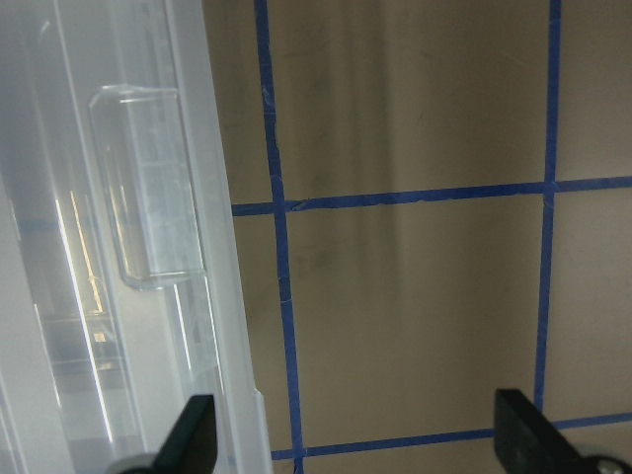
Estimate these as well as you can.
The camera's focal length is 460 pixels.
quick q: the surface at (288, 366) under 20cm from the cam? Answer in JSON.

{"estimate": false}

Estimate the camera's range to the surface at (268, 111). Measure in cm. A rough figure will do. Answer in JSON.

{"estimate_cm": 37}

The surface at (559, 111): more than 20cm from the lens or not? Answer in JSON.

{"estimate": true}

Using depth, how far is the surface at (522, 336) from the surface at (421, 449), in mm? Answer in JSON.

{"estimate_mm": 149}

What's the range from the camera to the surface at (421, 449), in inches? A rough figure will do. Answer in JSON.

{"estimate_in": 18}

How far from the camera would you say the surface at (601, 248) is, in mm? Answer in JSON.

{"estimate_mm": 416}

